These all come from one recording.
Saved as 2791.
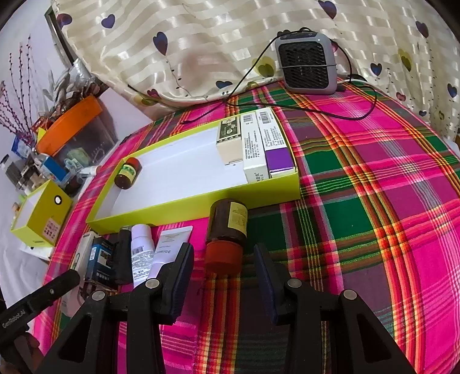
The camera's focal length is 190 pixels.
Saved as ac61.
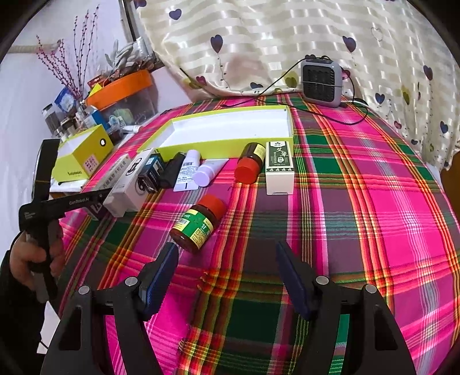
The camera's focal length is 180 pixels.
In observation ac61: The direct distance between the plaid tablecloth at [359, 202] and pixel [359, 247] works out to 6 cm.
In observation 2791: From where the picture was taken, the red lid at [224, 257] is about 12 cm away.
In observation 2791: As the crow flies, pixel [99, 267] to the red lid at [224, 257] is 14 cm.
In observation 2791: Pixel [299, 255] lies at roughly 13 cm from the camera.
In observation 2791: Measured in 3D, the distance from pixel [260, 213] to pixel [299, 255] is 5 cm.
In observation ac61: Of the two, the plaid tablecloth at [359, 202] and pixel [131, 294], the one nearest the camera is pixel [131, 294].
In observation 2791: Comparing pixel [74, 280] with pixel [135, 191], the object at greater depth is pixel [135, 191].
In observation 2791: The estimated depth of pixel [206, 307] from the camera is 12 cm.
